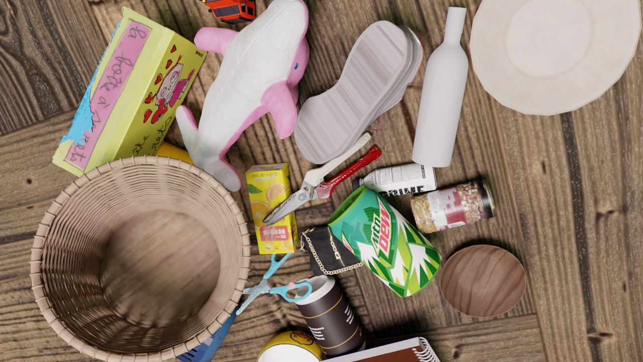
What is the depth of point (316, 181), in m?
0.653
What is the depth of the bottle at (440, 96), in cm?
59.1
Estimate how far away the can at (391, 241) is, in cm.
62.3
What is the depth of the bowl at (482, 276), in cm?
67.6
